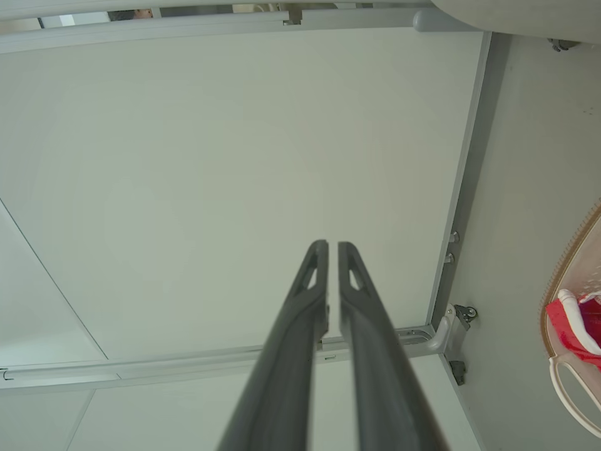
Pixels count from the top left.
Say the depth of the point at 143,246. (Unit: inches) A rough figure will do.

It's about 35 inches away.

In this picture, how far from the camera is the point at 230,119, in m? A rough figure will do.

Depth: 0.71 meters.

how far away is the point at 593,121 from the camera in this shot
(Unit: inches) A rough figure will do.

Its depth is about 18 inches.

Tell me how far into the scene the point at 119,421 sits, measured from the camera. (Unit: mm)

It's roughly 972 millimeters from the lens.

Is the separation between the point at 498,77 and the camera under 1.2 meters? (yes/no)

Yes.

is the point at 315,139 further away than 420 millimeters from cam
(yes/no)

Yes.

